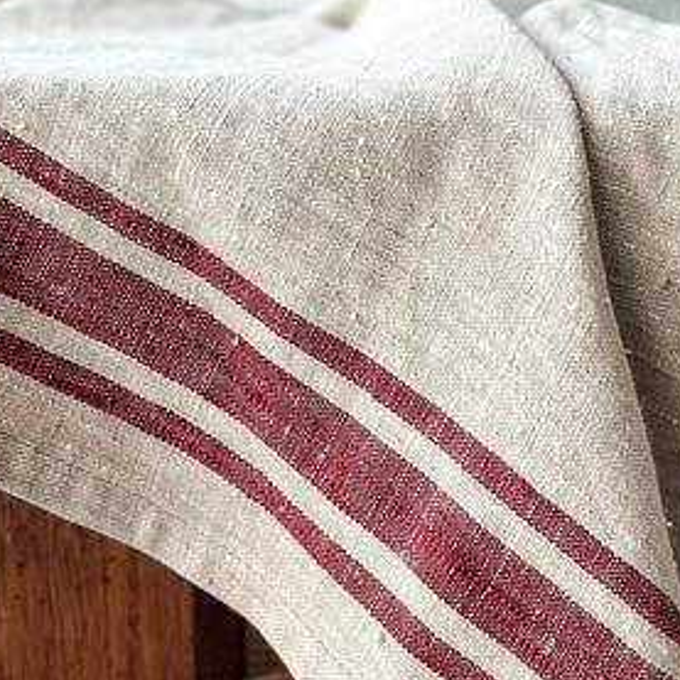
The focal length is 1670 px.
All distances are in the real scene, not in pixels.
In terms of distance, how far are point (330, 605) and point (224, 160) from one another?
12 centimetres

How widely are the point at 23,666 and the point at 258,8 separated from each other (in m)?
0.37

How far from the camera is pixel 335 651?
430 mm

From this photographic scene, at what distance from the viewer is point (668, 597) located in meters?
0.41

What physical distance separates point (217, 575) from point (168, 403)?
5 cm

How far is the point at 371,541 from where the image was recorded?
427 millimetres

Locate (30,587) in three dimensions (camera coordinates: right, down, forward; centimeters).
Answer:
(-9, 7, 48)

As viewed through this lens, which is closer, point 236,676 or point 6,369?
point 6,369

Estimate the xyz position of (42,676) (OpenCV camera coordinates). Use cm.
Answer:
(-8, 9, 48)

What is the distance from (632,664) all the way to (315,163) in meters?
0.15

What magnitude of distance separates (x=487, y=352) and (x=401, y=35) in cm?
14

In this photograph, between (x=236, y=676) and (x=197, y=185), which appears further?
(x=236, y=676)

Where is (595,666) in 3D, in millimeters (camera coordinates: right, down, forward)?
(63, 80, 414)

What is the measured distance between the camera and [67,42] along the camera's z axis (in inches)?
22.3

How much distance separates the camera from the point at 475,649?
419mm

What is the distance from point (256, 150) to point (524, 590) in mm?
129

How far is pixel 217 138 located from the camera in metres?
0.43

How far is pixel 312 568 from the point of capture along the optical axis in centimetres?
43

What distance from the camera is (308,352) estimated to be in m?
0.43

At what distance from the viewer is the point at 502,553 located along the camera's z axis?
417mm

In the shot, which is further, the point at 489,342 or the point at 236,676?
the point at 236,676
